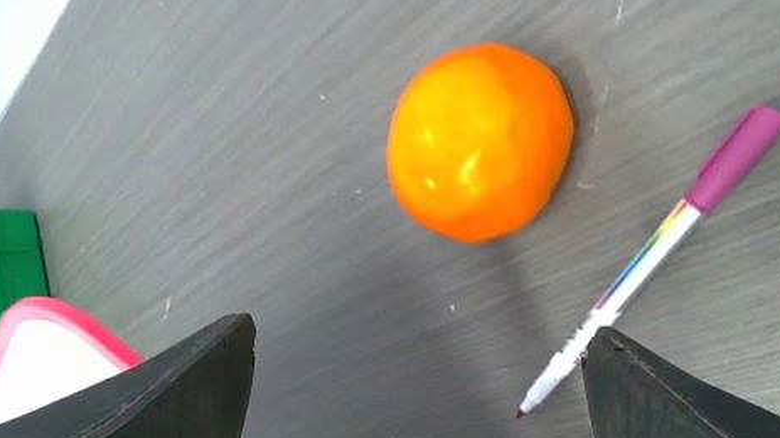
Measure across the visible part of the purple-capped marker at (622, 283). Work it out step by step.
True size ≈ 15.8 cm
Edge pixels: (527, 390), (777, 109)
Size in pixels = √((777 − 527)² + (390 − 109)²) = 376 px
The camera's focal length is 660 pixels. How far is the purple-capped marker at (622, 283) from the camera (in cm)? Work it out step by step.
Depth = focal length × true size ÷ size in pixels = 660 × 15.8 ÷ 376 = 27.7 cm
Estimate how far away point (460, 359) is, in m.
0.335
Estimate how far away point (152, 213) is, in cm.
55.0
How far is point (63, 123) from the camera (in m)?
0.666
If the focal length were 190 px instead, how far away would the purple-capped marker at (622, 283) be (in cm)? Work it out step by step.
Depth = focal length × true size ÷ size in pixels = 190 × 15.8 ÷ 376 = 8.0 cm
